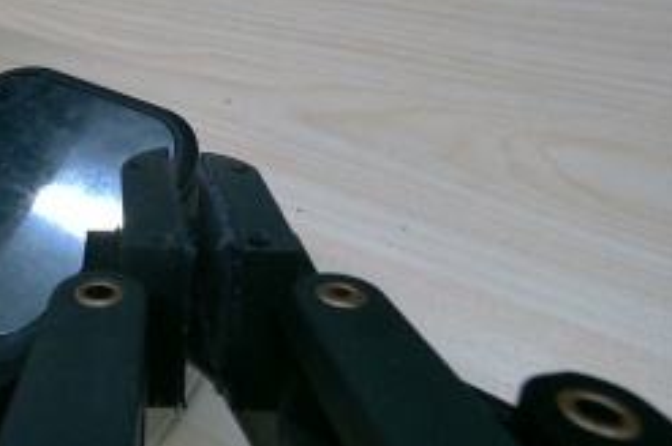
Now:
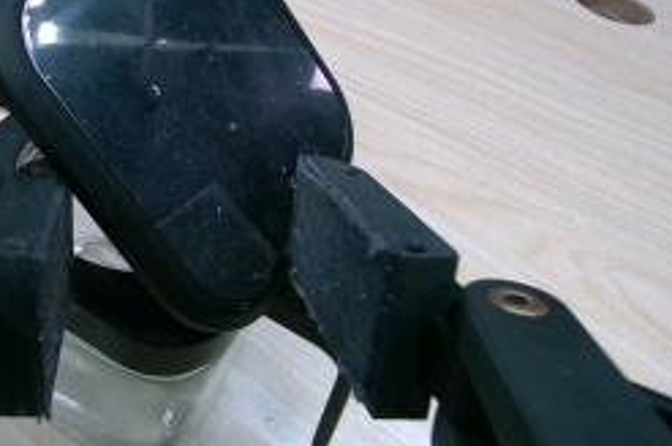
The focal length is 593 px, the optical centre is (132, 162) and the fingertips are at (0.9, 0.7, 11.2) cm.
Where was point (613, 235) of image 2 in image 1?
[548, 108]
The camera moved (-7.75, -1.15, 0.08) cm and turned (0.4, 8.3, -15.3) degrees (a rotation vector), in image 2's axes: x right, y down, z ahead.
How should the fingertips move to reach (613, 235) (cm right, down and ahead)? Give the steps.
Match in image 1: (548, 108)
Lens distortion: small
Without the rotation = (548, 108) rotated by (-0.4, -8.3, 15.3) degrees = (431, 208)
Disparity in x = 431 - 613 = -182 px
Pixels from centre = 431 - 132 = 299 px
Depth = (focal length * move right - pixels from centre * move ahead) / disparity = (593 * (-7.75) - 299 * 0.08) / (-182) = (-4595.75 - 23.92) / (-182) = -4619.67 / (-182) = 25.4 cm
Right of the camera ≈ 20.8 cm
Down from the camera ≈ 3.2 cm
Offset = (right, down, depth) - fingertips = (20.8, 3.2, 25.4) - (0.9, 0.7, 11.2) = (19.9, 2.5, 14.2) cm
If I closed now, would that point be between the fingertips? no
